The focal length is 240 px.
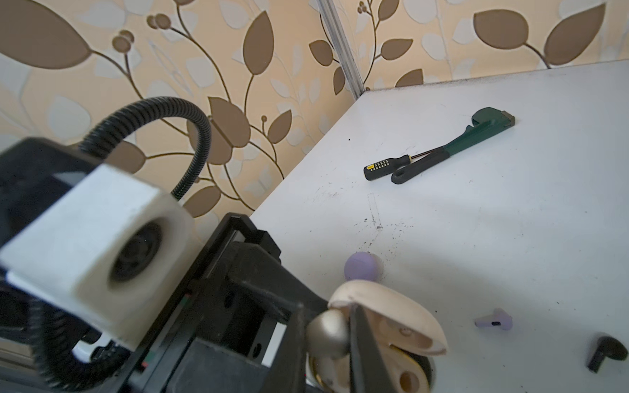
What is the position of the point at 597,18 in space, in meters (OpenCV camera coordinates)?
(0.494, -0.293, 0.380)

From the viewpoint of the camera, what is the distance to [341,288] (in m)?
0.10

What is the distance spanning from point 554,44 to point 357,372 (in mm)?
679

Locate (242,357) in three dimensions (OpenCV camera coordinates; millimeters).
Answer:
(-30, 63, 107)

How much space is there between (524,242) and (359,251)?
0.20m

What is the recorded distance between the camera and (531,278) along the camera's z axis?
0.25 m

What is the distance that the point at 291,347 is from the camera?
0.07 metres

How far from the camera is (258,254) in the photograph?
0.436 ft

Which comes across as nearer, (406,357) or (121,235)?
(121,235)

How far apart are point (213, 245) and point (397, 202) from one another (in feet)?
1.12

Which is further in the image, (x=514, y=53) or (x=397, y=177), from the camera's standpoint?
(x=514, y=53)

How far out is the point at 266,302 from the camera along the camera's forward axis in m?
0.13

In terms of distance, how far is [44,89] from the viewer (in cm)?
42.2

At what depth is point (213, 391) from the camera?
0.10 metres

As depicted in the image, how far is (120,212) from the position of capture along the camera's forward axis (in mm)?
66

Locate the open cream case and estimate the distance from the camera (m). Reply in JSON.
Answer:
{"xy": [394, 318], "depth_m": 0.096}

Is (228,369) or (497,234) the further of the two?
(497,234)

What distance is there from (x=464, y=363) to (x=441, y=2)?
2.131 ft
